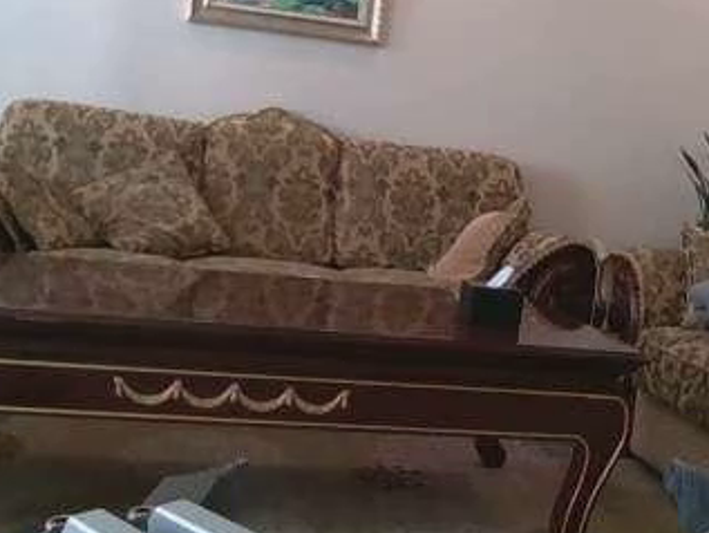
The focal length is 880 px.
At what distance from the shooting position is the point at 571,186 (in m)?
3.933

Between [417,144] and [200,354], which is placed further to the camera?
[417,144]

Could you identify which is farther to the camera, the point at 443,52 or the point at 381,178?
the point at 443,52

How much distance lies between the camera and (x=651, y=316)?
2.653 metres

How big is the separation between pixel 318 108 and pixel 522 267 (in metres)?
1.290

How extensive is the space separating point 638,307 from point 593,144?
1.430 meters

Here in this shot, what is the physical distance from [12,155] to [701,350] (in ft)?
8.212

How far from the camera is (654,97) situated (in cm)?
392.2

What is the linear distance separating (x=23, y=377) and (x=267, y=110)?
2.133 metres

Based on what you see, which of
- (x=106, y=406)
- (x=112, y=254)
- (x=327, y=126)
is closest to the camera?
(x=106, y=406)

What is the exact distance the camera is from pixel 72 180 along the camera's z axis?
334.3 centimetres

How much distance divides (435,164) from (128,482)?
1.853m

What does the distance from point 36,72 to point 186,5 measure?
66.1 centimetres

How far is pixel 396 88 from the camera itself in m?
3.798

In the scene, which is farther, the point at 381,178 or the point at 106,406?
the point at 381,178

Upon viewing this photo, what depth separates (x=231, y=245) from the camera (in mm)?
3414

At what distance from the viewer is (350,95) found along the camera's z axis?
148.84 inches

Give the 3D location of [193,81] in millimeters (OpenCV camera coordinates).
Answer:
(-664, -767, 3706)

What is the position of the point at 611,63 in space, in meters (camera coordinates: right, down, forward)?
(1.159, -0.913, 3.883)

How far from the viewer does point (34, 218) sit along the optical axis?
2919 millimetres

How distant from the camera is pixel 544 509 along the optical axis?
225.6cm

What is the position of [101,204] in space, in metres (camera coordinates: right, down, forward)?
(-0.896, -0.219, 3.196)

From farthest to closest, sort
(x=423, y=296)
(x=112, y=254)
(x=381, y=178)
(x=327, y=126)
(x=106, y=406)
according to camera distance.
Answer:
(x=327, y=126) → (x=381, y=178) → (x=112, y=254) → (x=423, y=296) → (x=106, y=406)
